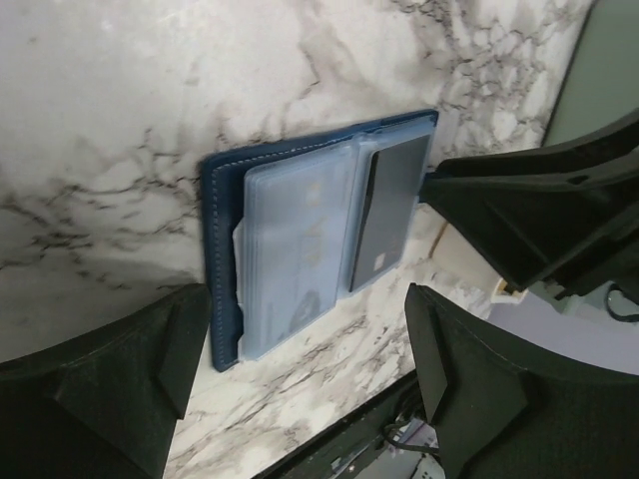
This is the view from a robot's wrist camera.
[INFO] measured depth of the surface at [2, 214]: 9.3 cm
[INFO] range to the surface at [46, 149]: 9.4 cm
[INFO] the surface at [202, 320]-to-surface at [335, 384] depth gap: 16.7 cm
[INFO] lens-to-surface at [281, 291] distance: 17.4 cm
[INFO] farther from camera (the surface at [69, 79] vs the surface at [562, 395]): the surface at [69, 79]
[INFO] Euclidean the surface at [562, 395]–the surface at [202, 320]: 11.9 cm
